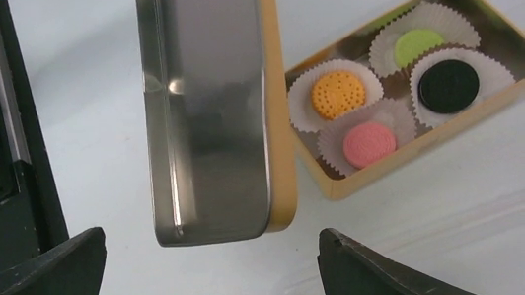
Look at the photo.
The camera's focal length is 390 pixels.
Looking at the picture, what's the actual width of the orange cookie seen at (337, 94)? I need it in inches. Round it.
2
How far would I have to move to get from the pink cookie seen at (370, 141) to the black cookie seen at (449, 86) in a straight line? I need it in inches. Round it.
3
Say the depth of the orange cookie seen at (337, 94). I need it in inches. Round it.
14
